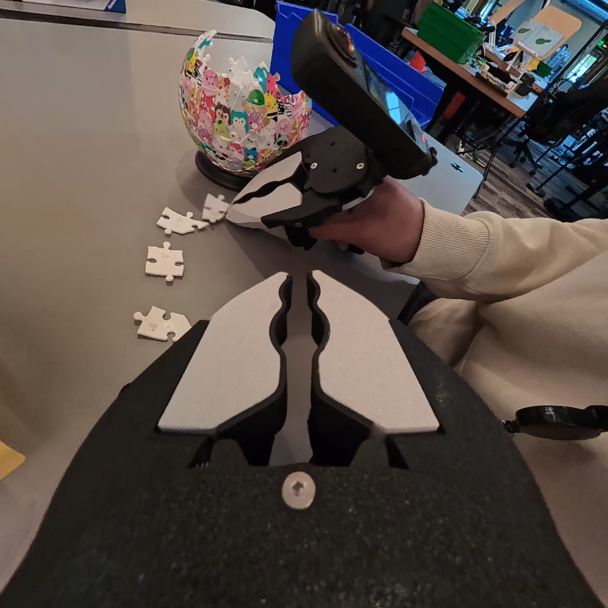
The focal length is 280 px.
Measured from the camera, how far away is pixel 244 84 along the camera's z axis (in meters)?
0.219

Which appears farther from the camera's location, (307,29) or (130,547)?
(307,29)

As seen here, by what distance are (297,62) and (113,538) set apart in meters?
0.193

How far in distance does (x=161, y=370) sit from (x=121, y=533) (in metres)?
0.038

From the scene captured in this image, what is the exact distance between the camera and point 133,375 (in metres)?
0.178

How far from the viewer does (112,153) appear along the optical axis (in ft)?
0.889

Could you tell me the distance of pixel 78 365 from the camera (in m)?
0.171

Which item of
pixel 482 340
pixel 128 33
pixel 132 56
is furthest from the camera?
pixel 128 33

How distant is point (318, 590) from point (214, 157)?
0.307m

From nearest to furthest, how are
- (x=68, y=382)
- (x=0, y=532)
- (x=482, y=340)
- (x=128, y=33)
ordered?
1. (x=0, y=532)
2. (x=68, y=382)
3. (x=482, y=340)
4. (x=128, y=33)

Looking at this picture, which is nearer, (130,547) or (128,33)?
(130,547)

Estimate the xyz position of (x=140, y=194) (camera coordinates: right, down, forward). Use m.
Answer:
(-0.153, -0.103, 0.257)

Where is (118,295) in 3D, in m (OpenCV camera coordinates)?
(-0.133, -0.007, 0.201)

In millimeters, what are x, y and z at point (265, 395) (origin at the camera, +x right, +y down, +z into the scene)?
(-10, 23, 71)

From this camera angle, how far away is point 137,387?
0.072m

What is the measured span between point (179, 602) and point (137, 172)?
1.057 ft

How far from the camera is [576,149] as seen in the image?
3777 mm

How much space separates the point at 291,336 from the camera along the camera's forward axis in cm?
23.6

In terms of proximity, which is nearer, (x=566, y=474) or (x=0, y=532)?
(x=0, y=532)

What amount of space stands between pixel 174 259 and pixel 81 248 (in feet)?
0.210

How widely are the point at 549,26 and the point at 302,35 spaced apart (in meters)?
2.786

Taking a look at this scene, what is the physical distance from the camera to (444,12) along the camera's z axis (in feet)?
4.218

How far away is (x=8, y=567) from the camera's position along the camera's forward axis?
0.404ft
